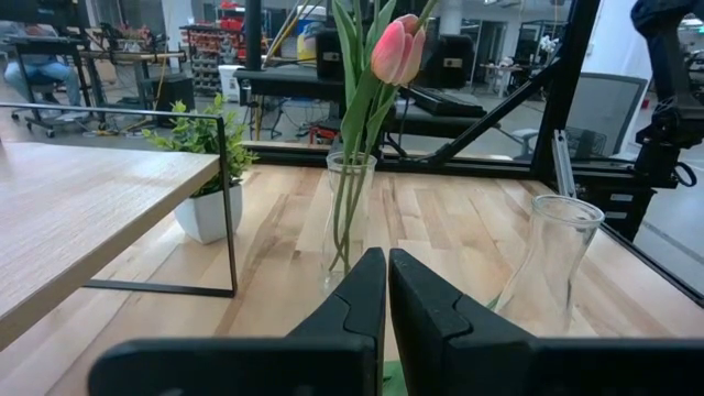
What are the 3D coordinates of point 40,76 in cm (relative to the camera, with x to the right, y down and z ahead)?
(-303.8, -120.7, 339.8)

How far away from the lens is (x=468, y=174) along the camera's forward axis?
0.74 m

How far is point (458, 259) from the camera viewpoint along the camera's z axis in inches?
17.65

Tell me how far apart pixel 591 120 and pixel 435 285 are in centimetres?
280.0

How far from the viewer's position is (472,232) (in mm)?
512

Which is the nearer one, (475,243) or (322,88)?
(475,243)

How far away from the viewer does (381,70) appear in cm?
25.5

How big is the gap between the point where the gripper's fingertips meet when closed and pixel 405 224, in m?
0.42

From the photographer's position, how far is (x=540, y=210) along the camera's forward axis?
25.4cm

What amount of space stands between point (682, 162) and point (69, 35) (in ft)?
15.34

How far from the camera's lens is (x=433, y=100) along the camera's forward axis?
1.01 meters

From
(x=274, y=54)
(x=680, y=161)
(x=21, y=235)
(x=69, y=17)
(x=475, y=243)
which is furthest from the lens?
(x=69, y=17)

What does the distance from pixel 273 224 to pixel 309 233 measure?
2.25 inches

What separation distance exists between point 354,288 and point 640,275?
0.51 metres

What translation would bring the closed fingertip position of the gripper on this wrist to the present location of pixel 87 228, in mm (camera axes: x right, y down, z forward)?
(-149, -5, 73)

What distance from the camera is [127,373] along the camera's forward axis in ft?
0.12

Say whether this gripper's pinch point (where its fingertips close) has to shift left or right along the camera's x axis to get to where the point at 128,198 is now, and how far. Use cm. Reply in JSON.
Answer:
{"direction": "left", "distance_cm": 14.9}

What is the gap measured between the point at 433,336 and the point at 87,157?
0.32 metres

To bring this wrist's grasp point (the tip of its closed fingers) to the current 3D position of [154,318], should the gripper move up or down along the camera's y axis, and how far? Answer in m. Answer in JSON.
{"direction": "down", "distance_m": 0.088}

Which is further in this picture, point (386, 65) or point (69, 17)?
point (69, 17)

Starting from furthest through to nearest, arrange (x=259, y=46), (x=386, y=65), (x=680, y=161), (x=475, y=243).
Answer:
(x=259, y=46)
(x=680, y=161)
(x=475, y=243)
(x=386, y=65)

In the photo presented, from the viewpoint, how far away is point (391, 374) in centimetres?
27.4

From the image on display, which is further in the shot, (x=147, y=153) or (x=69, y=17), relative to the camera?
(x=69, y=17)

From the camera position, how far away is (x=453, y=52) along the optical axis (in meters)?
0.42

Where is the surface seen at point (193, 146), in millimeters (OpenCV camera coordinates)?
(-172, -58, 377)

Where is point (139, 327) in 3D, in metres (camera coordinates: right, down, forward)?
(-0.192, 0.112, 0.313)
